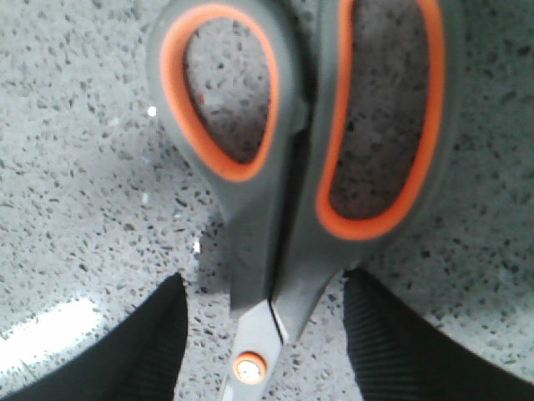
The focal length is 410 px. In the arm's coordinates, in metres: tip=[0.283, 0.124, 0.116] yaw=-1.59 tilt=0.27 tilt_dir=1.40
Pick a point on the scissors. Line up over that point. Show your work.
Scissors: pixel (289, 241)
Spot straight below the gripper: (274, 297)
Gap right in the image: about 0.005 m
Gap up in the image: about 0.018 m
Image right, in the arm's axes = (cos(yaw), sin(yaw)) = (cos(-1.59), sin(-1.59)) = (-0.019, -1.000)
Image up, in the arm's axes = (-sin(yaw), cos(yaw)) = (1.000, -0.019)
Move = gap right * image right + gap up * image up = 0.005 * (-0.019, -1.000) + 0.018 * (1.000, -0.019) = (0.018, -0.005) m
New position = tip + move = (0.283, 0.124) + (0.018, -0.005) = (0.301, 0.119) m
Length of the move = sqrt(0.018^2 + (-0.005)^2) = 0.019 m
Already lined up (within 0.02 m)? 0.019 < 0.02, so yes
